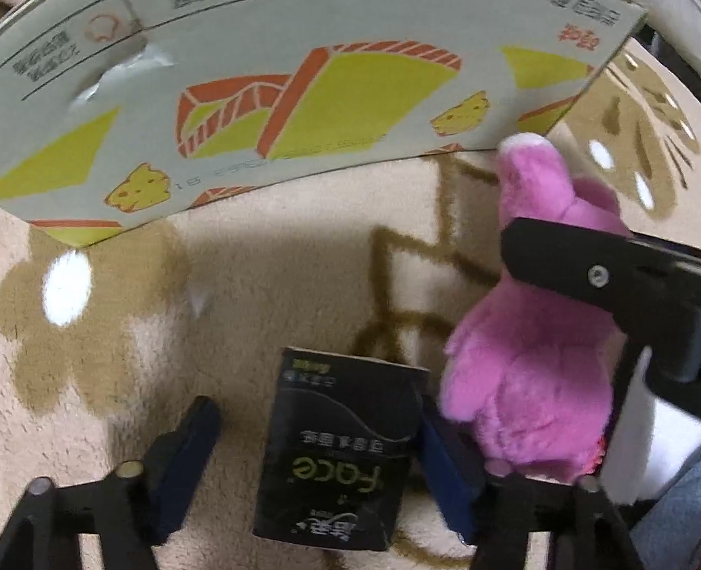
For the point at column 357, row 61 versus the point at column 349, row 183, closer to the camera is the point at column 357, row 61.
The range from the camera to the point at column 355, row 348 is 4.6 in.
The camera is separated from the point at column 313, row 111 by 4.0 in.
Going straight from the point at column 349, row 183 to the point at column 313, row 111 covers 1.5 in.
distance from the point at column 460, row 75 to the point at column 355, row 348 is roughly 4.2 in
